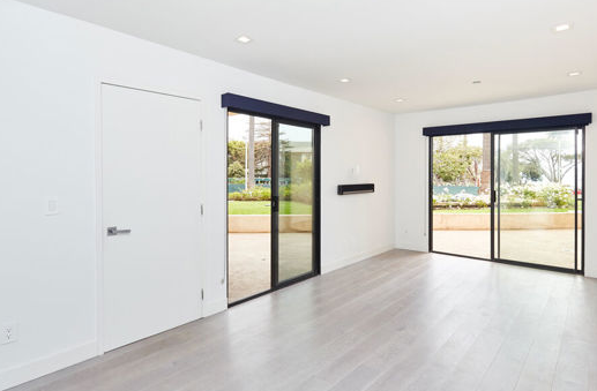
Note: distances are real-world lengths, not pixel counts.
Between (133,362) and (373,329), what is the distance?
1926 millimetres

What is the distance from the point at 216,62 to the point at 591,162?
4.91 metres

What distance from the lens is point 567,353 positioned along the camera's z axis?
2631mm

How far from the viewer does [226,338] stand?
3.05 metres

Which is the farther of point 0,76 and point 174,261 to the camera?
point 174,261

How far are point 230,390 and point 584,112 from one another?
534 centimetres

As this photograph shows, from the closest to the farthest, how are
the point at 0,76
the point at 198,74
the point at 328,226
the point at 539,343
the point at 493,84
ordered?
the point at 0,76
the point at 539,343
the point at 198,74
the point at 493,84
the point at 328,226

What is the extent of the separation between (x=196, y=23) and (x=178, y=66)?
67 centimetres

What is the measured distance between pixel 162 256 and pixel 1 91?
164cm

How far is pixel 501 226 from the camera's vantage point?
17.3 feet

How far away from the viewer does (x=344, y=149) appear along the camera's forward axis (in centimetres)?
528

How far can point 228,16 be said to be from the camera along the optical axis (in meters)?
2.53

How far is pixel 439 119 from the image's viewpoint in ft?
19.2

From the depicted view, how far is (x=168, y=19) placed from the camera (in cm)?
259

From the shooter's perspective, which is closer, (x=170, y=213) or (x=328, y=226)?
(x=170, y=213)

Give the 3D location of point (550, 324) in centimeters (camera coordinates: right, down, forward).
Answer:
(229, 117, 314)

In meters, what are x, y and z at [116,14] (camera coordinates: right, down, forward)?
(-1.30, -1.30, 2.53)

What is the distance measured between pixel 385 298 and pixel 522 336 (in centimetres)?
135

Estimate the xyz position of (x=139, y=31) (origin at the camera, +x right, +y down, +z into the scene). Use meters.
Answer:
(-1.27, -1.32, 2.83)

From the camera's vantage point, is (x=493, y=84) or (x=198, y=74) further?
(x=493, y=84)

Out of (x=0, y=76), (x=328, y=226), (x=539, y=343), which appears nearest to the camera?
(x=0, y=76)

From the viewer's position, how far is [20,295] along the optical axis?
2458 millimetres

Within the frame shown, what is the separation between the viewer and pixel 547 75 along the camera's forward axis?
3.78 meters
